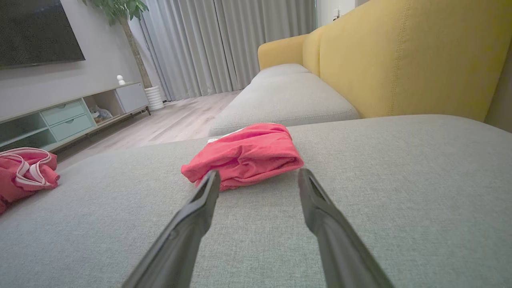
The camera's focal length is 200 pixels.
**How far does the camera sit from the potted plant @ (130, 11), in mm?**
2630 millimeters

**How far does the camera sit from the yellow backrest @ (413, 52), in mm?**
492 millimeters

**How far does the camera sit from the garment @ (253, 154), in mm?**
246 millimeters

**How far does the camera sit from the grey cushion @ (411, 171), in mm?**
258 millimeters

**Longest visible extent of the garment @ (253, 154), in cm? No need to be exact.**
15 centimeters

